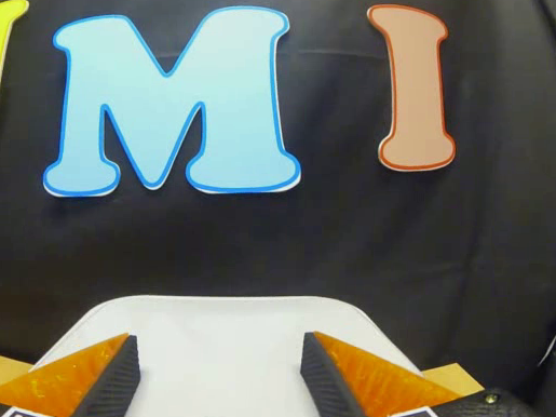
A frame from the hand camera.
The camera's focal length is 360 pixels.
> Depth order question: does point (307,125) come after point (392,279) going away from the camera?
no
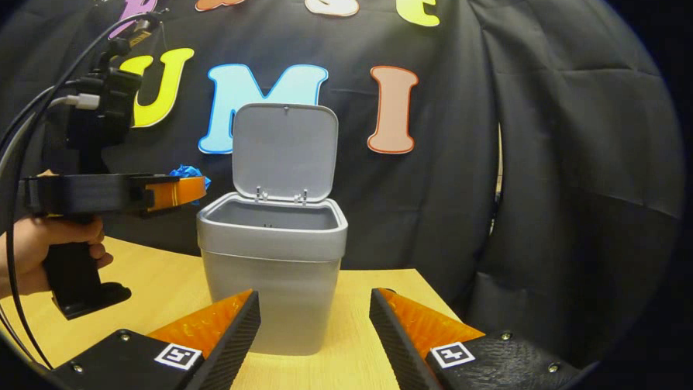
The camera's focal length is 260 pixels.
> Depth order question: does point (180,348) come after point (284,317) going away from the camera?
no
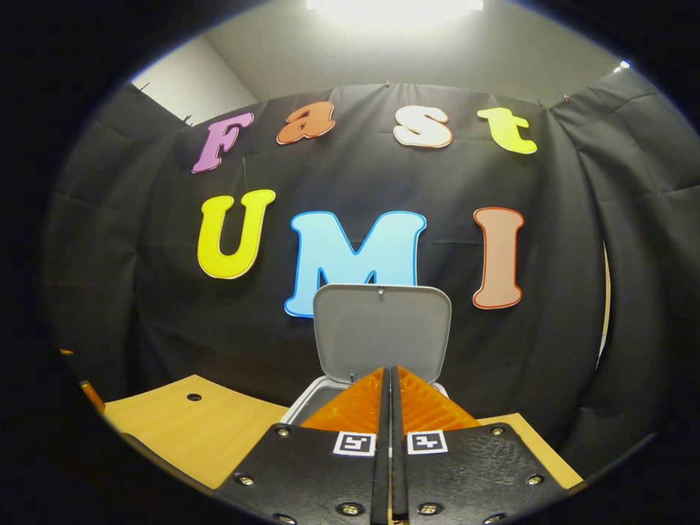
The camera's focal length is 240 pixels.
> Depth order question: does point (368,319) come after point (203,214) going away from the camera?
no
